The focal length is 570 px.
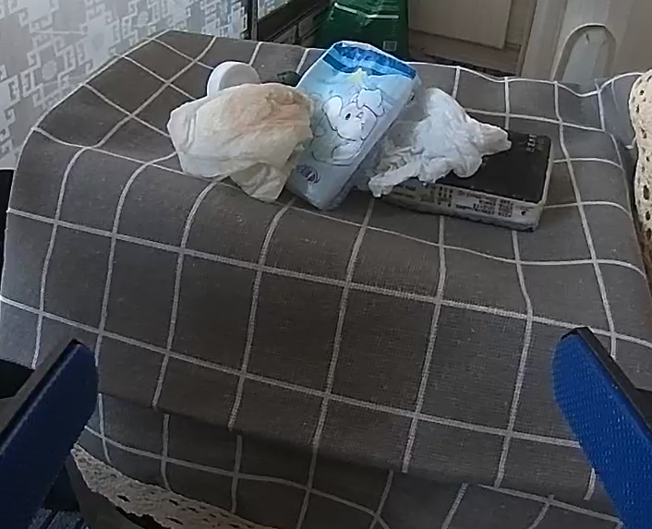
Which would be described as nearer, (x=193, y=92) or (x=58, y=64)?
(x=193, y=92)

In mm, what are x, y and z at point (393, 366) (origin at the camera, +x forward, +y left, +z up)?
(194, -23, -36)

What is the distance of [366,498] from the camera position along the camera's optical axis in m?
0.225

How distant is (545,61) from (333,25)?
3.026 feet

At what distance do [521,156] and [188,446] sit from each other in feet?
0.639

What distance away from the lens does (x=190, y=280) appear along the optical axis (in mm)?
212

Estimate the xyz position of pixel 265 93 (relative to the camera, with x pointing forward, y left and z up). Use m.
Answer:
(0.240, 0.027, 0.074)

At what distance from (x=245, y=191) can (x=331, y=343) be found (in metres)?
0.073

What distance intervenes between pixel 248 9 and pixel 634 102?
3.549 feet

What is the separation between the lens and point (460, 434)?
0.183 meters

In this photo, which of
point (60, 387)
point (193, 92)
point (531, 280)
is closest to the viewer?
point (60, 387)

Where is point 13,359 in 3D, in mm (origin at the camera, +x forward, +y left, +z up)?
(229, 141, -48)

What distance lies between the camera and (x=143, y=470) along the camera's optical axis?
24.1 cm

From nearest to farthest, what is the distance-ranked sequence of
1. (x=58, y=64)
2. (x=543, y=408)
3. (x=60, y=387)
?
(x=60, y=387)
(x=543, y=408)
(x=58, y=64)

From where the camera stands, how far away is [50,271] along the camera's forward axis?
22.6 cm

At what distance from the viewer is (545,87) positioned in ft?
1.046

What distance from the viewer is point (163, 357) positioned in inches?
8.42

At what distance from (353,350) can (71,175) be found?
140 millimetres

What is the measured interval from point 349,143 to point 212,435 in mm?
137

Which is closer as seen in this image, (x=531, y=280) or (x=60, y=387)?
(x=60, y=387)

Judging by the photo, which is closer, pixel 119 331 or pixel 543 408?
pixel 543 408

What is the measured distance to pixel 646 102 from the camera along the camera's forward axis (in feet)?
0.779

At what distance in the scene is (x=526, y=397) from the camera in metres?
0.181
